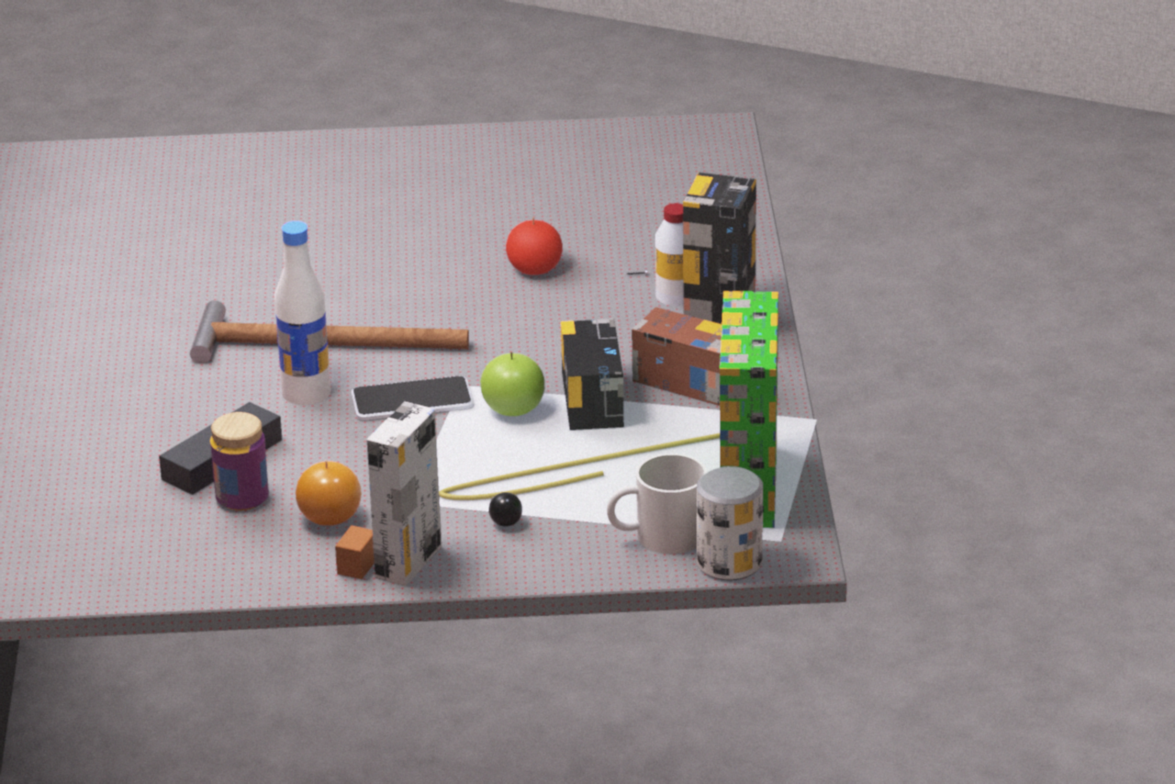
1. is the bottle at x=670, y=256 further away than 900 cm from cam
No
2. Please tell me the depth of the box at x=592, y=375 as seen from the camera. Use a full sentence.
The box at x=592, y=375 lies at roughly 425 cm from the camera.
3. Would you say the phone at x=412, y=392 lies more than 200 cm from where the camera is?
Yes
4. What's the distance to the spot at x=307, y=481 from the camera position? Use a full sentence.
The distance from the camera to the spot at x=307, y=481 is 409 cm.
5. Would the spot at x=273, y=632 be more than 390 cm from the camera in this shot?
Yes
6. The spot at x=148, y=150 — depth? Use a full sentence.
In this image, the depth of the spot at x=148, y=150 is roughly 492 cm.
7. Compute the depth of the spot at x=1123, y=388 in camera coordinates. Use a full sentence.
The depth of the spot at x=1123, y=388 is 552 cm.
